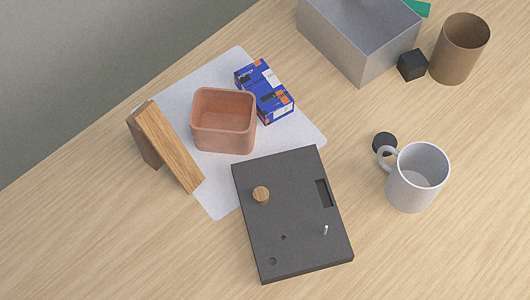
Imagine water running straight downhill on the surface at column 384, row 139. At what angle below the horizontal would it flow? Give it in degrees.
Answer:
approximately 0°
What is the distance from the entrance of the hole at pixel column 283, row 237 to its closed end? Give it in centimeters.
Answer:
approximately 0.7cm
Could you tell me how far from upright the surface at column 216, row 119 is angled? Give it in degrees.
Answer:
approximately 90°
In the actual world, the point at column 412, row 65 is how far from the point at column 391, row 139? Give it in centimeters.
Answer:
approximately 15.8cm
